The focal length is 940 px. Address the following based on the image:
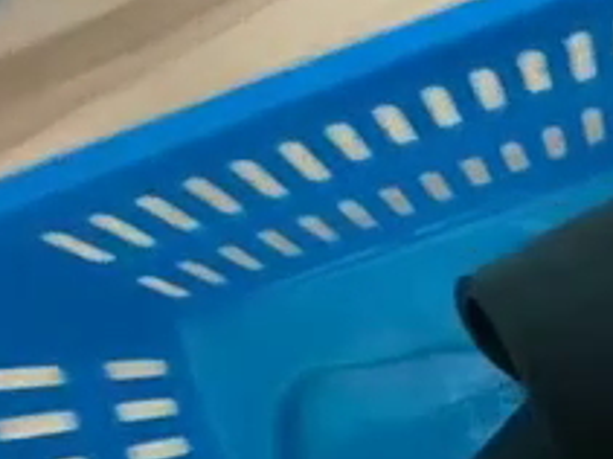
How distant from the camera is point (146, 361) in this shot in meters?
0.17

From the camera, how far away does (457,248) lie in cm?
16.8

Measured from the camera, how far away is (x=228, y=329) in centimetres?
17.7

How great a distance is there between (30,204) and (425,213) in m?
0.06

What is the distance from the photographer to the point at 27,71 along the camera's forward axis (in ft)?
0.66

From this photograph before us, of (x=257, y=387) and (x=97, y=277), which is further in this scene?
(x=257, y=387)

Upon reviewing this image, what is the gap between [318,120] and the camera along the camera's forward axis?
5.02 inches

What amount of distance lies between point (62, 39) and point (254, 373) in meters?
0.08

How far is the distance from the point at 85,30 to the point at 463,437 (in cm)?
10.8

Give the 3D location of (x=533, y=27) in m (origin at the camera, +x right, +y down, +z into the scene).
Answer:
(0.029, -0.026, 0.118)

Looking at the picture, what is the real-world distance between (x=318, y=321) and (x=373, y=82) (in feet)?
0.20

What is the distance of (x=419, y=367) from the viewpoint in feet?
0.55

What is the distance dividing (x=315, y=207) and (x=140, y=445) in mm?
48

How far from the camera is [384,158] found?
142mm

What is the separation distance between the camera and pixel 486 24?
0.12 metres

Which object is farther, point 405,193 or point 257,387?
point 257,387

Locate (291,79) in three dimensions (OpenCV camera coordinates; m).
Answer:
(-0.001, -0.019, 0.122)

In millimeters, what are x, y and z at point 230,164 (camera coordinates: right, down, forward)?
(-10, -9, 134)

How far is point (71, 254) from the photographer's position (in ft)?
0.47

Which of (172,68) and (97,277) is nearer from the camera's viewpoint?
(97,277)
